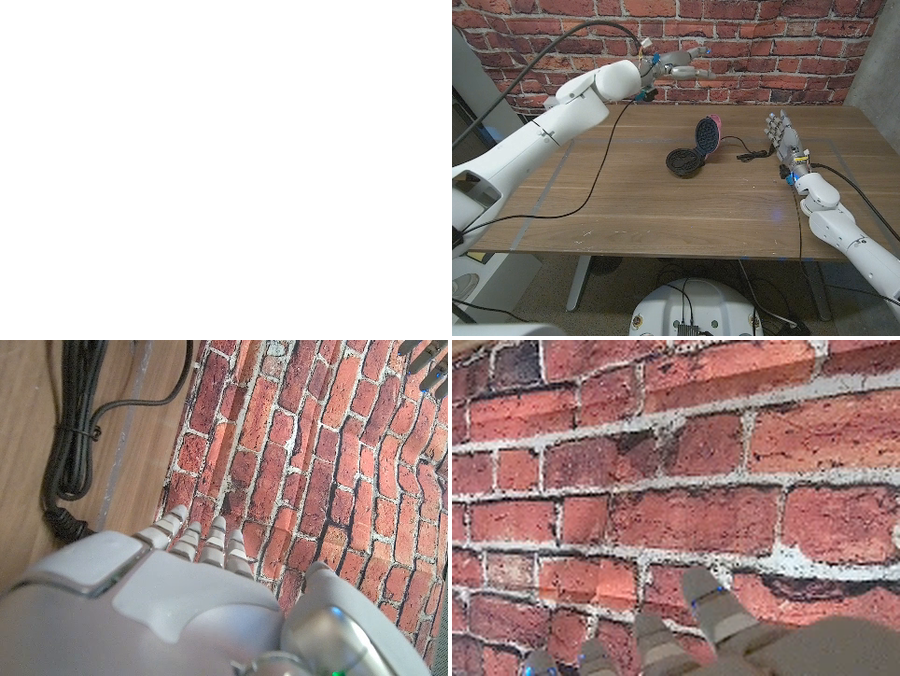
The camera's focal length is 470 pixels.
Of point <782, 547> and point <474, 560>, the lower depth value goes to point <782, 547>.
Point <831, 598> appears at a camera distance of 0.459 m.
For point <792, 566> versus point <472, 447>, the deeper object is point <472, 447>.
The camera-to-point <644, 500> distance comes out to 0.558 m.
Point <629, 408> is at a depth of 0.602 m.
